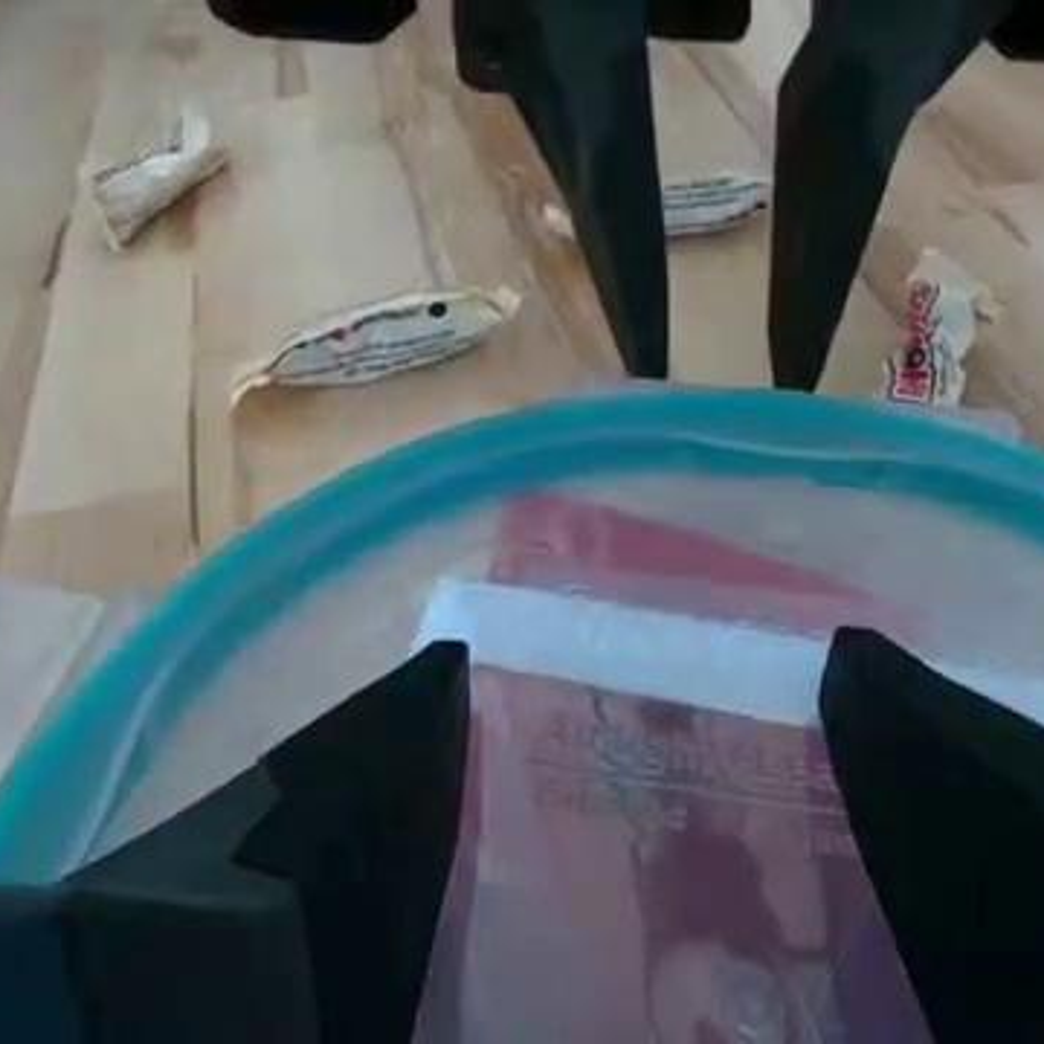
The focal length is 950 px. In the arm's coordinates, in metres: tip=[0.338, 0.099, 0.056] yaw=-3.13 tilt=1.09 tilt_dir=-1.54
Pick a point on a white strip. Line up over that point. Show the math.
White strip: pixel (659, 653)
Spot straight below the gripper: (653, 744)
Gap right in the picture: about 0.001 m
Gap up in the picture: about 0.011 m
Picture right, in the arm's axes = (cos(yaw), sin(yaw)) = (cos(-3.13), sin(-3.13)) = (-1.000, -0.012)
Picture up, in the arm's axes = (-sin(yaw), cos(yaw)) = (0.012, -1.000)
Move = gap right * picture right + gap up * picture up = 0.001 * (-1.000, -0.012) + 0.011 * (0.012, -1.000) = (-0.001, -0.011) m
New position = tip + move = (0.338, 0.099) + (-0.001, -0.011) = (0.337, 0.088) m
Distance to move = sqrt((-0.001)^2 + (-0.011)^2) = 0.011 m
Lined up before moving (within 0.02 m)? 0.011 < 0.02, so yes
